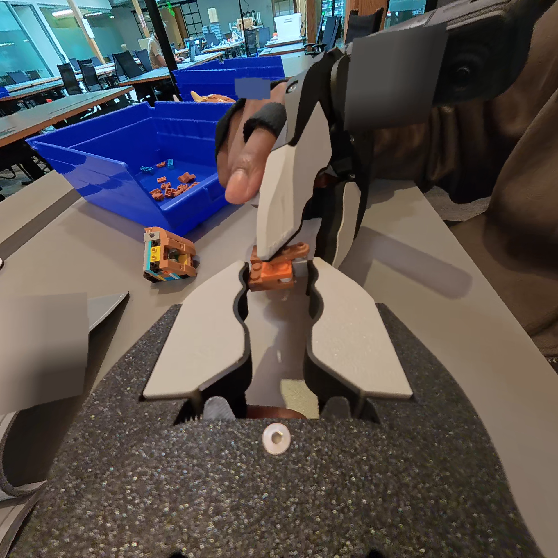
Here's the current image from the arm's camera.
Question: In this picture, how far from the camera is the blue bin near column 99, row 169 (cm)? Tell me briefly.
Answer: 26.8 centimeters or so.

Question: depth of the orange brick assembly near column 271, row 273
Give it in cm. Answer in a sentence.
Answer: The depth is 12.0 centimeters.

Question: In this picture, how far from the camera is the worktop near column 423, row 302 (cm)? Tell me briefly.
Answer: About 20.1 centimeters from the camera.

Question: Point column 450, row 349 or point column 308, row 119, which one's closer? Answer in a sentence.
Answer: Point column 308, row 119 is closer.

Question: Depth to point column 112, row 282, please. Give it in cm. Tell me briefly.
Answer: Somewhere near 26.6 centimeters.

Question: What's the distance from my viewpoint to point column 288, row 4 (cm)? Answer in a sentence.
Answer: It's roughly 497.0 centimeters from the lens.

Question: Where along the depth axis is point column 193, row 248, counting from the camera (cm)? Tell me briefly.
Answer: Approximately 26.8 centimeters.

